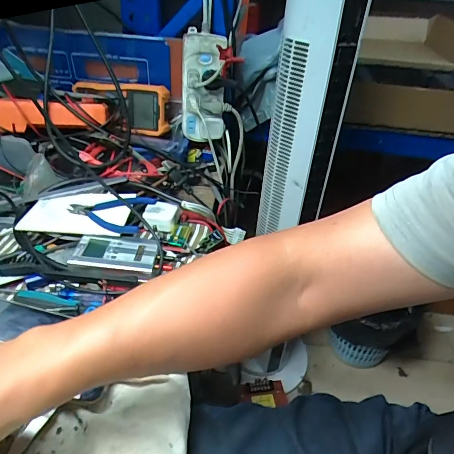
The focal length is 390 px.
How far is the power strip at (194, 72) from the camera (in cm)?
65.8
